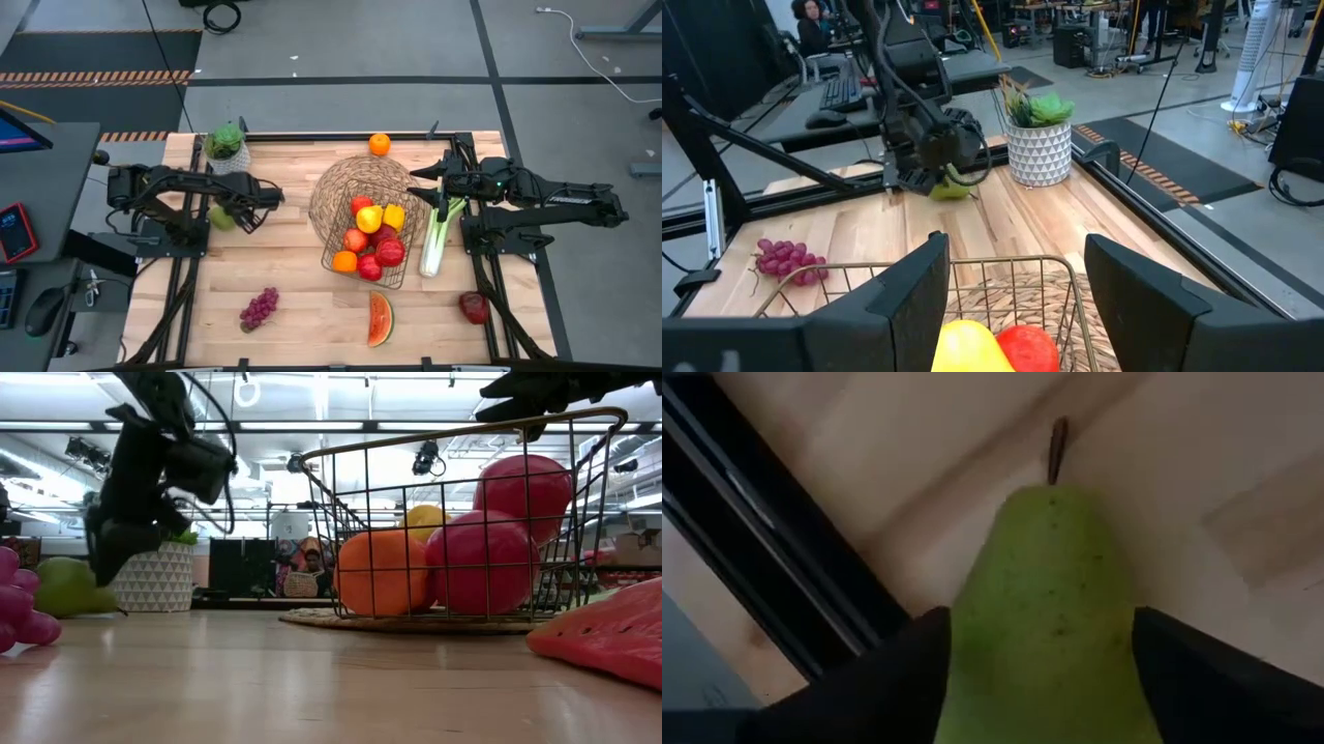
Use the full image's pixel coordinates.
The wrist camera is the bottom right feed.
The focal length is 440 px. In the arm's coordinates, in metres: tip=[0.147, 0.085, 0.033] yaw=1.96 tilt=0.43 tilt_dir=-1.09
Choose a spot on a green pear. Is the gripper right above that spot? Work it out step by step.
Green pear: at (1045, 631)
Where the gripper would land: (1049, 629)
Gap right in the image ≈ -0.001 m
Gap up in the image ≈ -0.001 m
Image right, in the arm's axes = (cos(yaw), sin(yaw)) = (cos(1.96), sin(1.96)) = (-0.379, 0.925)
Image up, in the arm's axes = (-sin(yaw), cos(yaw)) = (-0.925, -0.379)
Move = gap right · image right + gap up · image up = -0.001 · (-0.379, 0.925) + (-0.001) · (-0.925, -0.379) = (0.001, -0.001) m
Goal = tip + move = (0.147, 0.085) + (0.001, -0.001) = (0.148, 0.084) m
Length of the move = √(0.001² + (-0.001)²) = 0.001 m
Lined up (within 0.02 m)? 0.001 < 0.02, so yes
